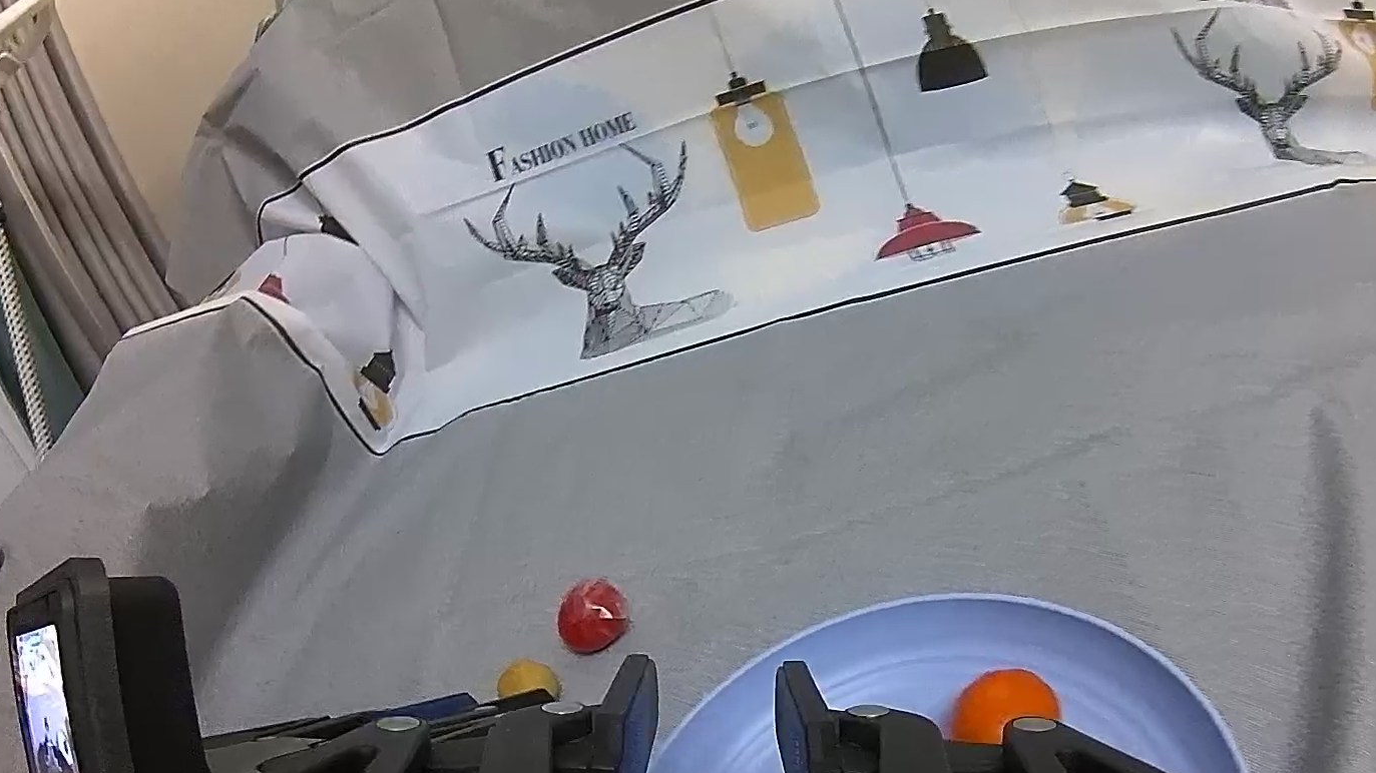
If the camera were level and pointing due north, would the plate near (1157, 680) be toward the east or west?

East

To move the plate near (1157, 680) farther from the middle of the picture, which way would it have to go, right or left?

Right

